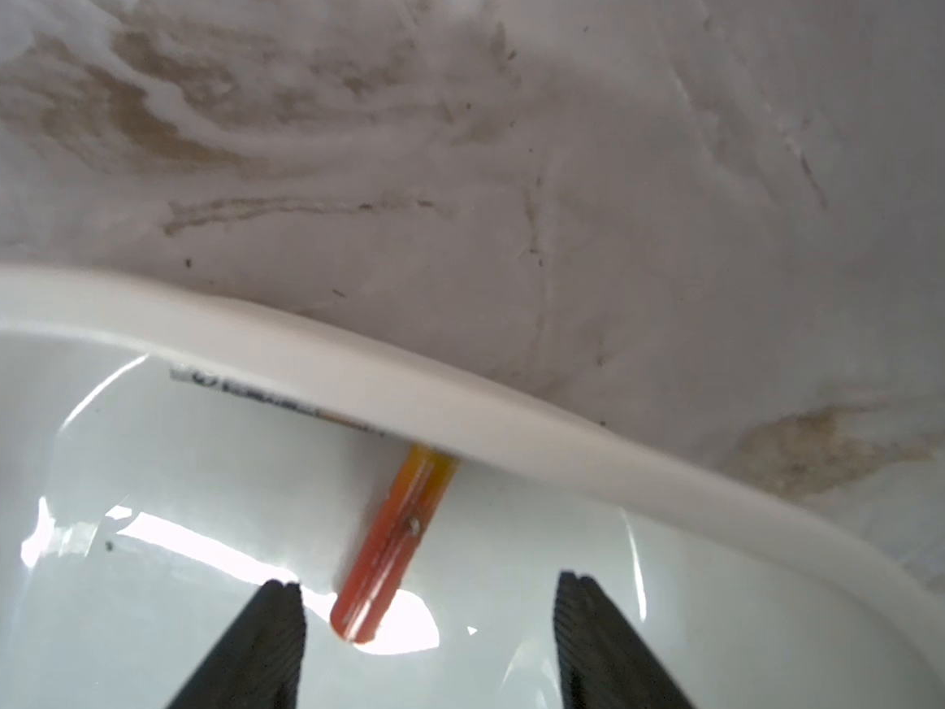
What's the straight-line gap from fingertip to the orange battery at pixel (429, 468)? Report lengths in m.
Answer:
0.026
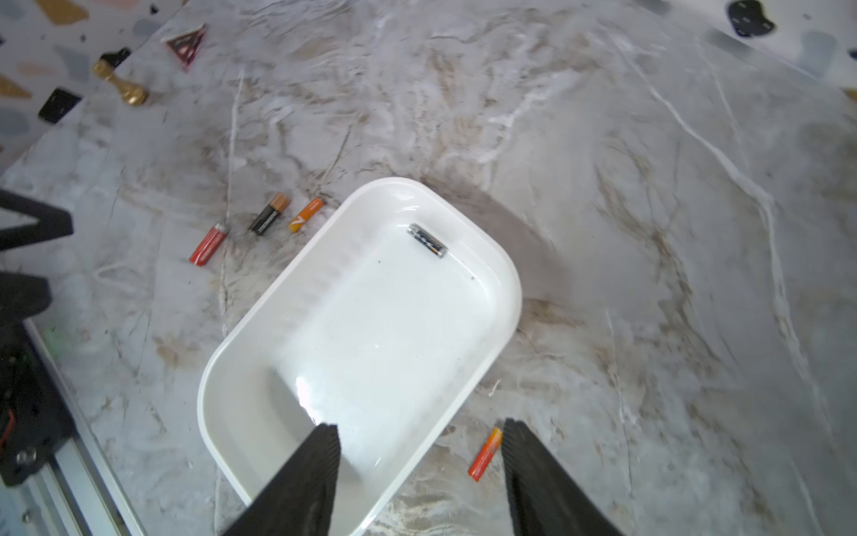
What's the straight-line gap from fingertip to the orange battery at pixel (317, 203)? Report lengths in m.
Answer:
0.275
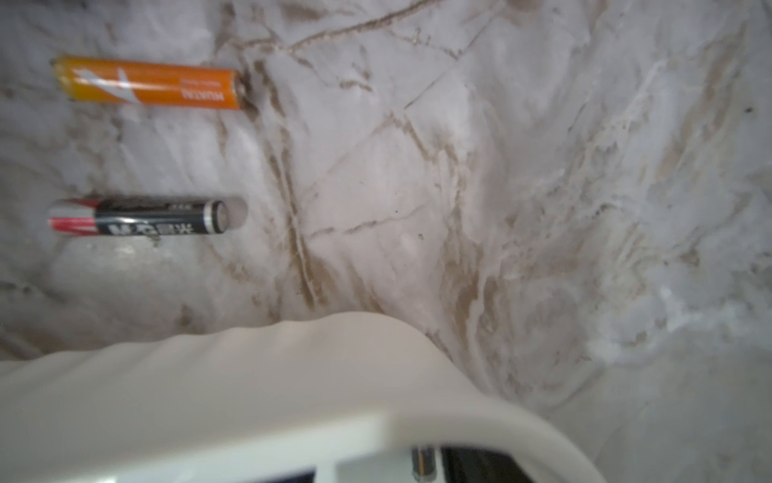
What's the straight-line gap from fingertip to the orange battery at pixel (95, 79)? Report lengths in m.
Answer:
0.121
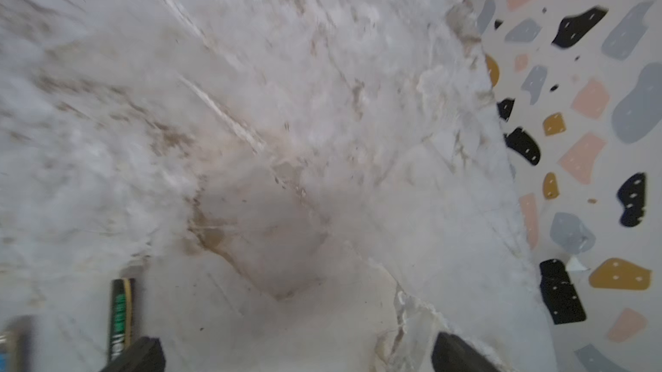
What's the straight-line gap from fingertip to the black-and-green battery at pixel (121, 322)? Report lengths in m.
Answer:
0.094
